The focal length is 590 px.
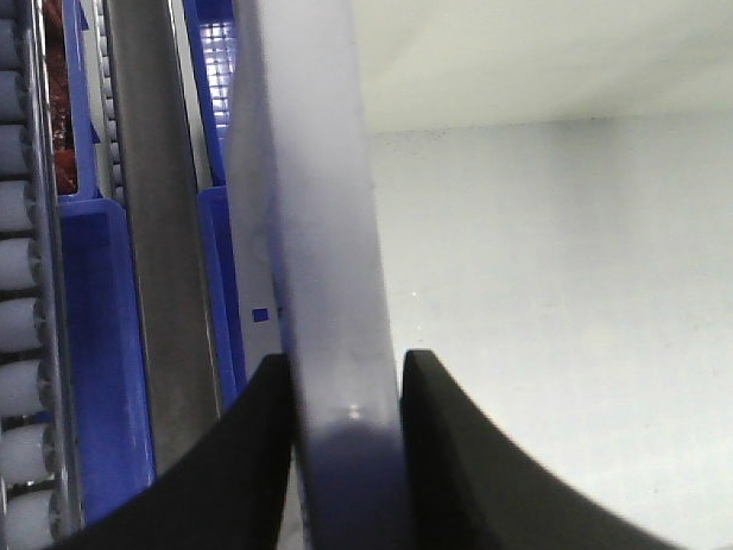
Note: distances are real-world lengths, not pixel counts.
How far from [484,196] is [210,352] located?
168 mm

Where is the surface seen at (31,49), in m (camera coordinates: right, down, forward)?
(-0.212, -0.143, 0.362)

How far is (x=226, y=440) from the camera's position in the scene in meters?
0.09

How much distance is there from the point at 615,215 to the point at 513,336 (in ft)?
0.30

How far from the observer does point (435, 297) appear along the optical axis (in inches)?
12.02

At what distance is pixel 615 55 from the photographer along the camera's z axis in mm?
254

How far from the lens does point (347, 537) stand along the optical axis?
92mm

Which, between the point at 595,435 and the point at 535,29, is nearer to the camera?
the point at 535,29

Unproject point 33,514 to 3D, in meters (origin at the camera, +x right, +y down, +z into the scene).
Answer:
(-0.171, 0.123, 0.305)

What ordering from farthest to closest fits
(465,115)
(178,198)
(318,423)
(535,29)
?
1. (178,198)
2. (465,115)
3. (535,29)
4. (318,423)

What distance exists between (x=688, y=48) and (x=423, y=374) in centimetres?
23.2

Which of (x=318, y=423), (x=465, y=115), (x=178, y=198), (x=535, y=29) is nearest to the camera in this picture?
(x=318, y=423)

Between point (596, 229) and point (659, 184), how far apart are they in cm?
4.9

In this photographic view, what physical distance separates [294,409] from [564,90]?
0.24 metres

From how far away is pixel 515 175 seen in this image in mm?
321

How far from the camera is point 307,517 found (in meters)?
0.10

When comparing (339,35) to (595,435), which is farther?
(595,435)

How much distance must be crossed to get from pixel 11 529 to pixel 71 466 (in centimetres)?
4.0

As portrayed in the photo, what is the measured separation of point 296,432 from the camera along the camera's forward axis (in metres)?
0.10

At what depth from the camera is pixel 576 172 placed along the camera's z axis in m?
0.33

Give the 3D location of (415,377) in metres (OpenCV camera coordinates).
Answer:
(0.009, 0.018, 0.107)

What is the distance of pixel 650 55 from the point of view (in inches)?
10.21

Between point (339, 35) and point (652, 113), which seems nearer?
point (339, 35)
